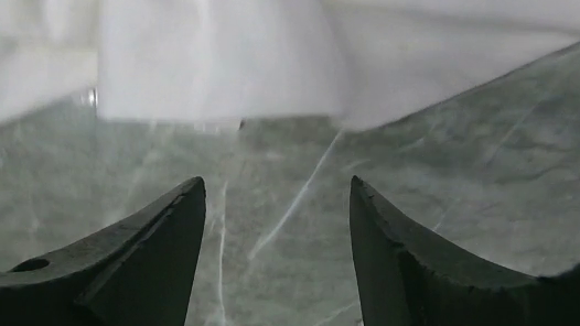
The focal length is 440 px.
the white cloth at <360, 0> lateral side = right
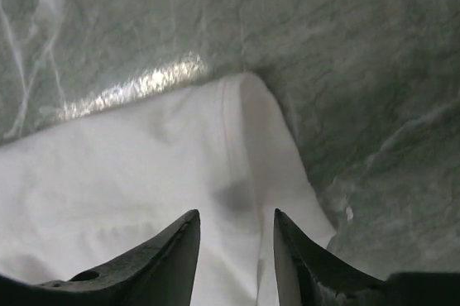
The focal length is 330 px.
the white cloth at <70, 196> lateral side = left
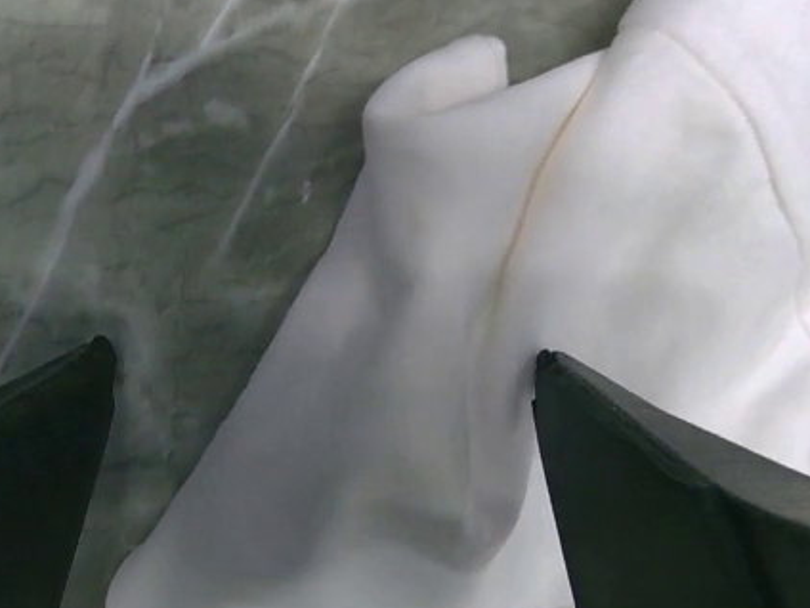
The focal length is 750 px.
the white cloth at <711, 211> lateral side = right
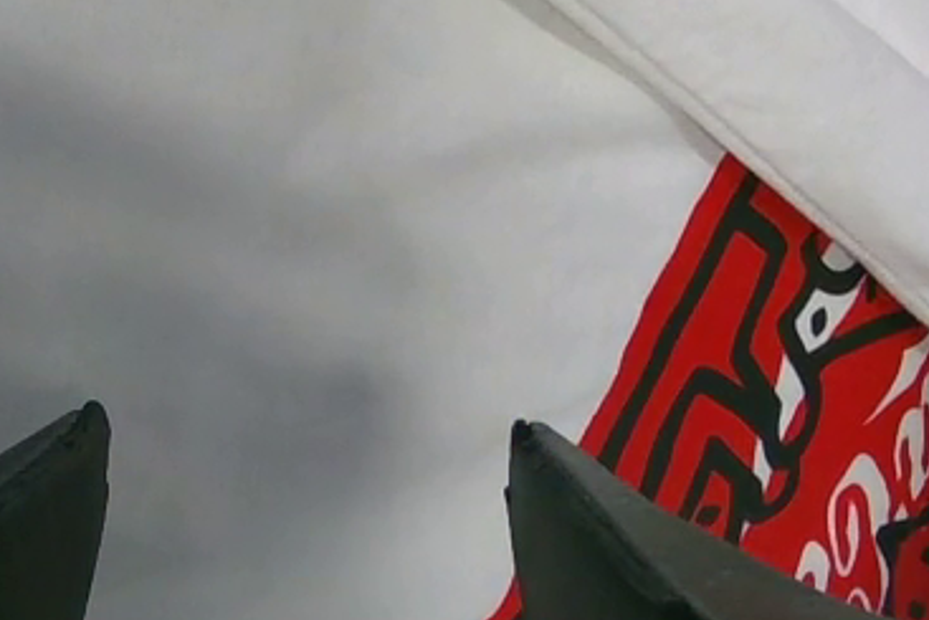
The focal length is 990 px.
the white cloth at <13, 62> lateral side = left
